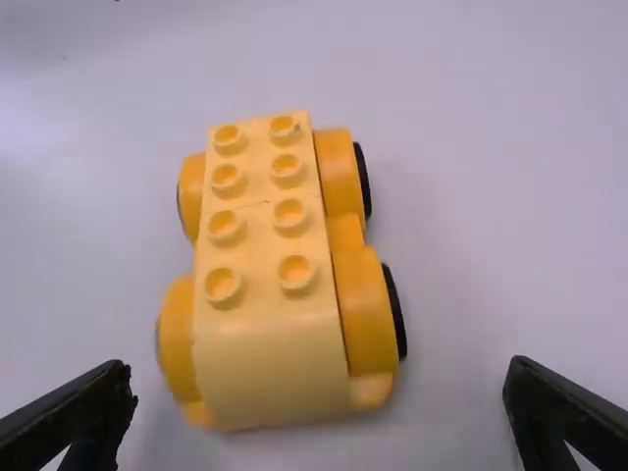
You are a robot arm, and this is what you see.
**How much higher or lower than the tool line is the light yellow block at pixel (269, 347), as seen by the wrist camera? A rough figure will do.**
Up by 2 cm.

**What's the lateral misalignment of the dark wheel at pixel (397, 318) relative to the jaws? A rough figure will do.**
Right by 2 cm.

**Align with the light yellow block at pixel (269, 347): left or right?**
Left.

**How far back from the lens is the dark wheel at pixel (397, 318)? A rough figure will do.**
9 cm.

